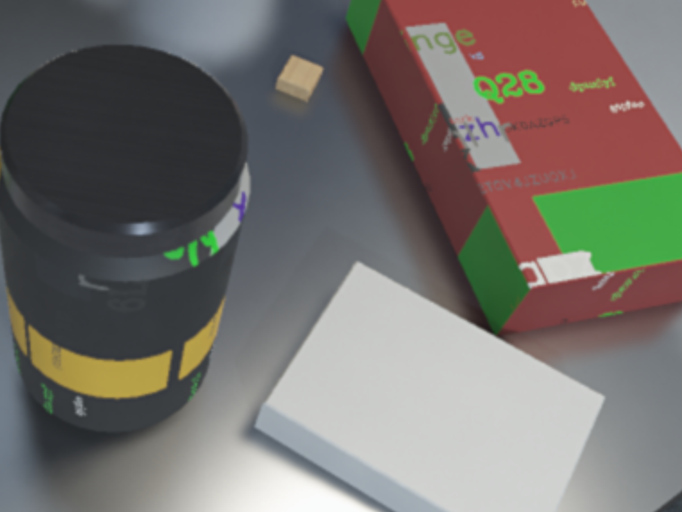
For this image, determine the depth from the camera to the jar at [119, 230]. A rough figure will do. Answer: The depth is 249 millimetres.
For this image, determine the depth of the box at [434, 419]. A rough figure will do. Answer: The depth is 359 millimetres.
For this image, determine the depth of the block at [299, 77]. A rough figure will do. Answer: The depth is 463 millimetres.
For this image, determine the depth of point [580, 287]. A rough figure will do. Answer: The depth is 397 millimetres.
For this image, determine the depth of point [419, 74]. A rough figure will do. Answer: The depth is 440 millimetres.
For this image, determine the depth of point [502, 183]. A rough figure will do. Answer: The depth is 410 millimetres.
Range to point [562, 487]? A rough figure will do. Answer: Maybe 356 millimetres.
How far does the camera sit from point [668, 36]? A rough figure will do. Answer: The depth is 549 millimetres.
